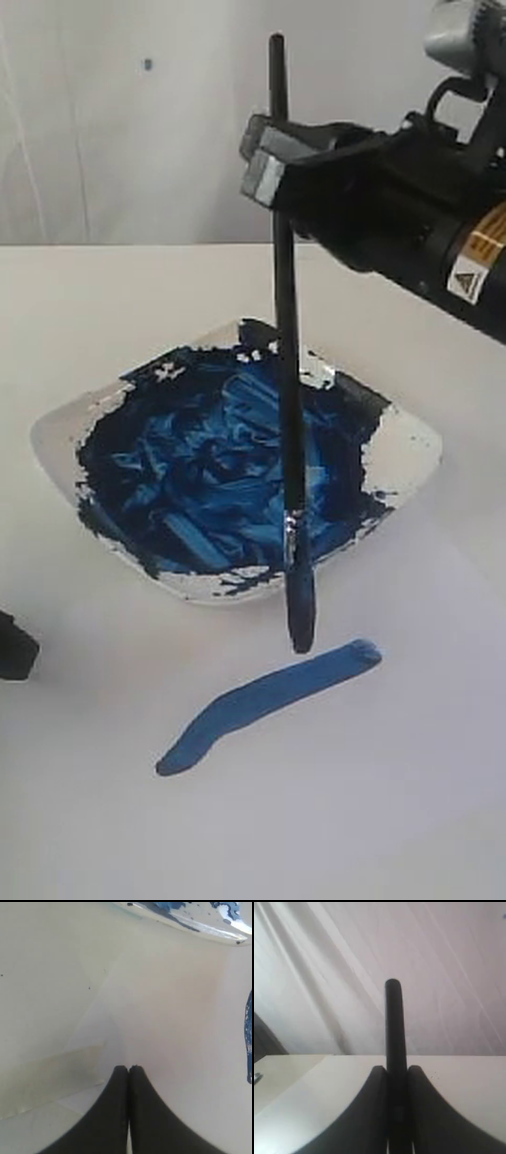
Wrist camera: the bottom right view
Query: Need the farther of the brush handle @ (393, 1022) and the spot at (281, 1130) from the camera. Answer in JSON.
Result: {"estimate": "spot at (281, 1130)"}
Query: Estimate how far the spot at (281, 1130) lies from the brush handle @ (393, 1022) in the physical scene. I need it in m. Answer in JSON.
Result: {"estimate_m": 0.79}
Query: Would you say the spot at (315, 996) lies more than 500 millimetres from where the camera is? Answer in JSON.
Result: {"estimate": true}
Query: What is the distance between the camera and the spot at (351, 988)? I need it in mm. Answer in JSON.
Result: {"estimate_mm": 934}
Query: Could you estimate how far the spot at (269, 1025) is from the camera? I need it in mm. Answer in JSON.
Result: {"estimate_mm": 2046}
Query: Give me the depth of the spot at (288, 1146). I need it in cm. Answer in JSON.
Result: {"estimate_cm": 68}
